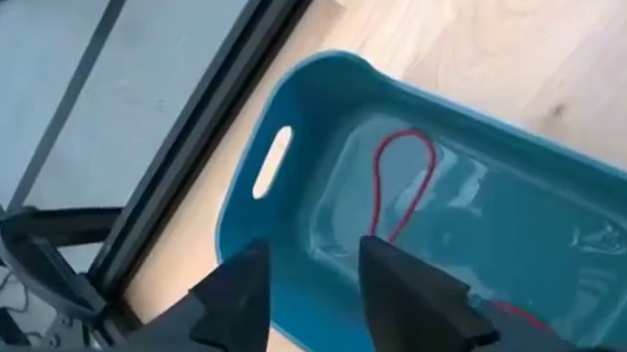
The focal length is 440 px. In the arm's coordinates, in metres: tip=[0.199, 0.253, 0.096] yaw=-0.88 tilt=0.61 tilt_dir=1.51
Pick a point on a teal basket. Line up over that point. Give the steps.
Teal basket: pixel (569, 237)
Where the gripper would land: (404, 240)
Gap right in the image ≈ 0.064 m
Gap up in the image ≈ 0.003 m
Image right, in the arm's axes = (cos(yaw), sin(yaw)) = (cos(-0.88), sin(-0.88)) = (0.637, -0.771)
Image up, in the arm's axes = (-sin(yaw), cos(yaw)) = (0.771, 0.637)
Move = gap right × image right + gap up × image up = 0.064 × (0.637, -0.771) + 0.003 × (0.771, 0.637) = (0.043, -0.047) m
New position = tip + move = (0.199, 0.253) + (0.043, -0.047) = (0.242, 0.206) m
Distance to move = √(0.043² + (-0.047)²) = 0.064 m
Lined up before the move (within 0.02 m)? 0.064 ≥ 0.02, so no
